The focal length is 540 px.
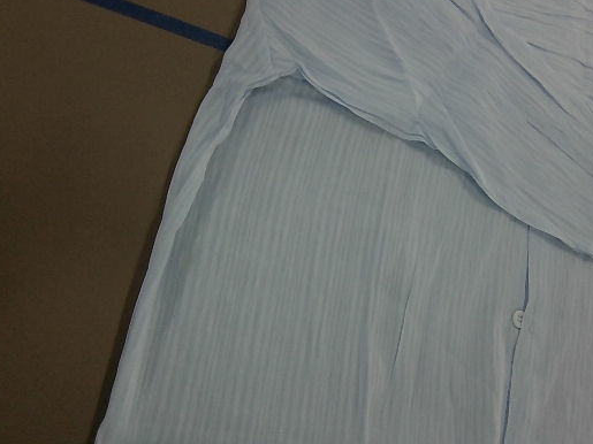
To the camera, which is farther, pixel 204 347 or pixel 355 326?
pixel 355 326

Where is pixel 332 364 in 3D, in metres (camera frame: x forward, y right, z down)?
(0.316, 0.021, 0.084)

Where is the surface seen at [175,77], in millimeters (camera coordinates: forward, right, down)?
(323, -72, -86)

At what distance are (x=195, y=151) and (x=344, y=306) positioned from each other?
0.129m

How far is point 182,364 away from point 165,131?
0.132m

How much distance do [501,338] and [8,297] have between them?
29.6 cm

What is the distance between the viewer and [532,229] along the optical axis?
384 millimetres

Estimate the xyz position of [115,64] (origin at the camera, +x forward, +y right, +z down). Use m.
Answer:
(0.313, -0.104, -0.091)

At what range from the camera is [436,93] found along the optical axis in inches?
14.99

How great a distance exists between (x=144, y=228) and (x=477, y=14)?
0.979 ft

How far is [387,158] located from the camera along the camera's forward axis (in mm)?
358

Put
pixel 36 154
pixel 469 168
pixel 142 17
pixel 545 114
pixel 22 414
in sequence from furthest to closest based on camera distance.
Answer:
pixel 545 114, pixel 469 168, pixel 142 17, pixel 36 154, pixel 22 414

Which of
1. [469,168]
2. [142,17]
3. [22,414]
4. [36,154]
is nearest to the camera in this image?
[22,414]

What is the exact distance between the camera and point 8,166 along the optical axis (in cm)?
28.5

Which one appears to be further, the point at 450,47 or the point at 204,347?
the point at 450,47

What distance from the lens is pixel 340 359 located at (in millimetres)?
318

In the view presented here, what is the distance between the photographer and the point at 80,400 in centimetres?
27.3

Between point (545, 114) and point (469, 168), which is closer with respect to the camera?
point (469, 168)

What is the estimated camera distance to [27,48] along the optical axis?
300 mm

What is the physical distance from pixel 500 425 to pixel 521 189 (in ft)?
0.544

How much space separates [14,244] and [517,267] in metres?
0.314

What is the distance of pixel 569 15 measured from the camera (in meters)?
0.443

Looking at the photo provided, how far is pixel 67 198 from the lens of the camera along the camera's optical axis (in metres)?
0.291
